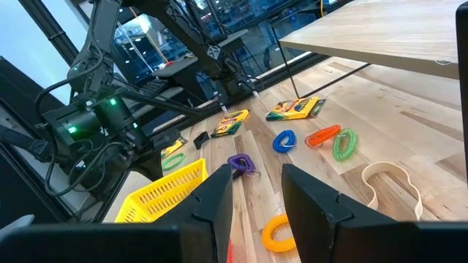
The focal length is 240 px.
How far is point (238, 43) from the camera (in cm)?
111.4
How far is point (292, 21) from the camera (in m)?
3.347
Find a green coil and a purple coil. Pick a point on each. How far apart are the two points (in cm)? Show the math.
Green coil: at (344, 154), depth ~ 32.6 cm
Purple coil: at (236, 161), depth ~ 42.2 cm
Offset across the image ~ 15.2 cm
Depth offset = 42.2 - 32.6 = 9.6 cm
Straight-line distance = sqrt(offset across the image**2 + depth offset**2) = sqrt(15.2**2 + 9.6**2) = 18.0 cm
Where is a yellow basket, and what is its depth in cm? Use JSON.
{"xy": [153, 200], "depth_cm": 40.4}
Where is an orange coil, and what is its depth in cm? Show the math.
Location: (325, 134)
Opposite edges: (306, 143), (340, 126)
Size in the image = sqrt((340 - 306)**2 + (143 - 126)**2) = 38 px
Actual size ~ 5.9 cm
Depth = focal length * actual size / size in the image = 240 * 5.9 / 38 = 37.3 cm
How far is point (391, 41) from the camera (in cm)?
22.3
